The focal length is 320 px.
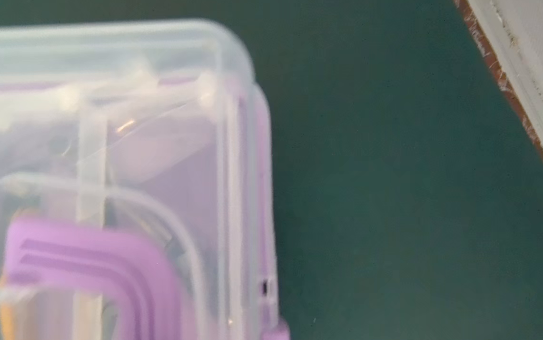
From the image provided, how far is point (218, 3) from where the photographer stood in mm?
238

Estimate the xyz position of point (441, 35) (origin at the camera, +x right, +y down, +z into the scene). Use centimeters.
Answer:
(11.5, -8.5, 26.0)

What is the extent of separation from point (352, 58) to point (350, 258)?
5.06 inches

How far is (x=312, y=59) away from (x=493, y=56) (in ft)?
0.41

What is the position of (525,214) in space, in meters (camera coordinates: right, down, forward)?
(0.165, 0.030, 0.243)

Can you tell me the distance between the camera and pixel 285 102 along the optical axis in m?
0.23

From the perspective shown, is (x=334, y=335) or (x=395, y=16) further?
(x=395, y=16)

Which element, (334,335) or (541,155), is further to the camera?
(541,155)

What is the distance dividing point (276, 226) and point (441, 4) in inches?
7.42

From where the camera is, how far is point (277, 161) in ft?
0.73

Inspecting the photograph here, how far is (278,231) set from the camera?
0.21 metres

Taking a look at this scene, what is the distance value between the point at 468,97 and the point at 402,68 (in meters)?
0.05

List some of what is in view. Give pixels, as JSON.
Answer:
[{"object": "purple handle", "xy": [146, 284]}, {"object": "purple toolbox", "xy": [56, 101]}]

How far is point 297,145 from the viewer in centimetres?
22.7

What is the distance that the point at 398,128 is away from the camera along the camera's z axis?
24.1 cm

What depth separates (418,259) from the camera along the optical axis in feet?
0.75

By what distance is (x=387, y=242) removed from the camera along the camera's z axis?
0.736 ft
